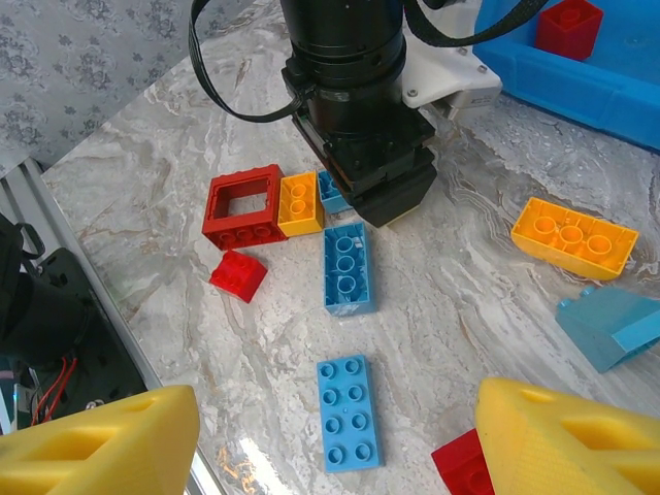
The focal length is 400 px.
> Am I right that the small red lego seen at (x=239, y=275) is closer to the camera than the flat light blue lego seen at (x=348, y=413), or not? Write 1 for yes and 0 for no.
0
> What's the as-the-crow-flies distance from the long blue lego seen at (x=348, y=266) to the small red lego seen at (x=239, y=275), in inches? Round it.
They're about 3 in apart.
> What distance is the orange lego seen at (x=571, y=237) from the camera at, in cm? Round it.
Depth: 25 cm.
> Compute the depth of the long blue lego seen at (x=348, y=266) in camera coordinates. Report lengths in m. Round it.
Maybe 0.29 m.
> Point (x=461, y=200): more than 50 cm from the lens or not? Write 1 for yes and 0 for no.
0
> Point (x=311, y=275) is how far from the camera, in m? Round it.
I'd estimate 0.31 m.
